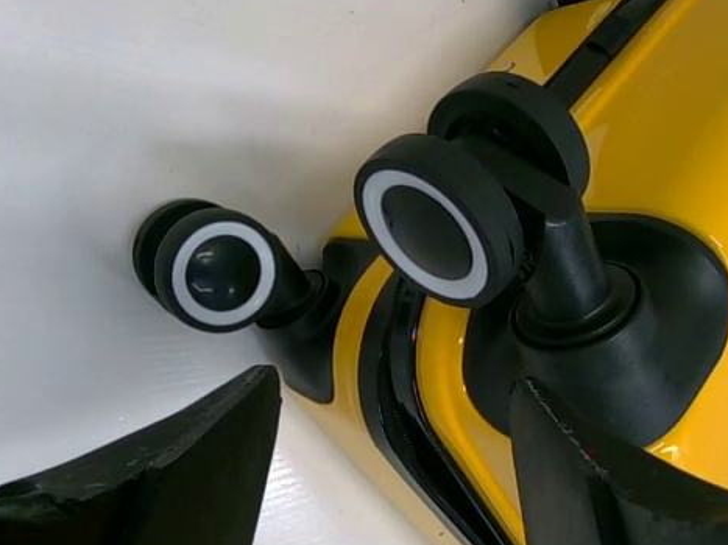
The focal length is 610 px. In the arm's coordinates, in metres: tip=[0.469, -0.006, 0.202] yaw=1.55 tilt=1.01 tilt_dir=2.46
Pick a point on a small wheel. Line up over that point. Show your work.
Small wheel: at (435, 209)
Where the gripper would land: (124, 308)
Offset right in the image ≈ 0.023 m
Offset up in the image ≈ 0.042 m
Image right, in the arm's axes = (cos(yaw), sin(yaw)) = (cos(1.55), sin(1.55)) = (0.021, 1.000)
Image up, in the arm's axes = (-sin(yaw), cos(yaw)) = (-1.000, 0.021)
Move = offset right · image right + offset up · image up = 0.023 · (0.021, 1.000) + 0.042 · (-1.000, 0.021) = (-0.042, 0.024) m
Goal = tip + move = (0.469, -0.006) + (-0.042, 0.024) = (0.427, 0.018) m
Length of the move = √((-0.042)² + 0.024²) = 0.048 m
Lined up before moving (within 0.02 m)? 0.048 ≥ 0.02, so no
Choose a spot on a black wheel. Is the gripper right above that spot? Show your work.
Black wheel: at (501, 106)
Where the gripper would land: (124, 308)
Offset right in the image ≈ 0.046 m
Offset up in the image ≈ 0.072 m
Image right, in the arm's axes = (cos(yaw), sin(yaw)) = (cos(1.55), sin(1.55)) = (0.021, 1.000)
Image up, in the arm's axes = (-sin(yaw), cos(yaw)) = (-1.000, 0.021)
Move = offset right · image right + offset up · image up = 0.046 · (0.021, 1.000) + 0.072 · (-1.000, 0.021) = (-0.071, 0.048) m
Goal = tip + move = (0.469, -0.006) + (-0.071, 0.048) = (0.398, 0.042) m
Length of the move = √((-0.071)² + 0.048²) = 0.086 m
Lined up (within 0.02 m)? 0.086 ≥ 0.02, so no
